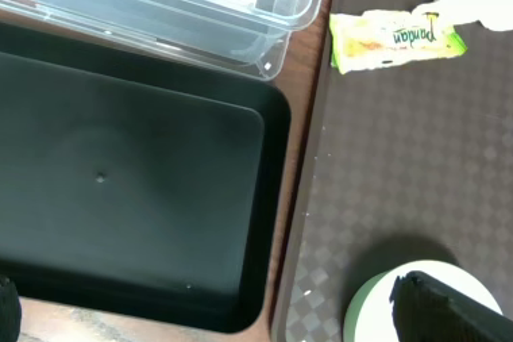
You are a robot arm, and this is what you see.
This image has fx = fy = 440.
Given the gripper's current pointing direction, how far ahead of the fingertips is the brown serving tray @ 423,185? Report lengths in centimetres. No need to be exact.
26 cm

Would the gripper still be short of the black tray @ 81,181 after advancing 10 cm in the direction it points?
yes

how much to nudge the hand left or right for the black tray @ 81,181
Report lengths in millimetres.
95 mm left

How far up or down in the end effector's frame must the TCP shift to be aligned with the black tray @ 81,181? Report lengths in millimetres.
106 mm down

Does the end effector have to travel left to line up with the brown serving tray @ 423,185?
no

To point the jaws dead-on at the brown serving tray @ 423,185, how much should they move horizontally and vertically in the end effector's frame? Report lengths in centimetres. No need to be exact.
19 cm right and 13 cm down

